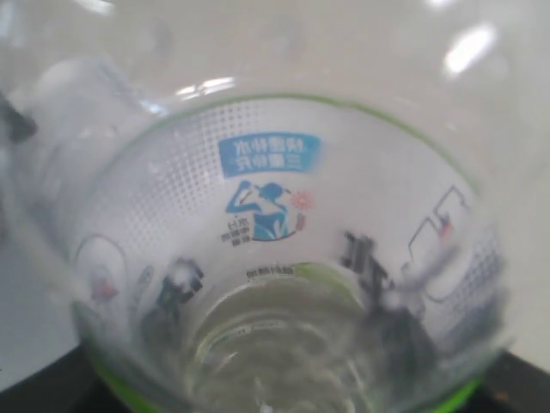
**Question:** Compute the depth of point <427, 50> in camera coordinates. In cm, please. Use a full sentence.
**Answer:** The range from the camera to point <427, 50> is 31.8 centimeters.

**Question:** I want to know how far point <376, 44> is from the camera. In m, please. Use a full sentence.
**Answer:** Measured from the camera, point <376, 44> is 0.313 meters away.

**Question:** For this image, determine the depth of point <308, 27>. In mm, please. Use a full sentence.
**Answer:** The estimated depth of point <308, 27> from the camera is 306 millimeters.

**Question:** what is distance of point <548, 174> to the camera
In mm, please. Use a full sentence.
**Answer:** Point <548, 174> lies at roughly 252 millimeters from the camera.

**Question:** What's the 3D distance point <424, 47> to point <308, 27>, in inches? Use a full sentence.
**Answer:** Measured point to point, point <424, 47> and point <308, 27> are 3.5 inches apart.

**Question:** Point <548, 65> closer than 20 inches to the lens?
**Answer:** yep

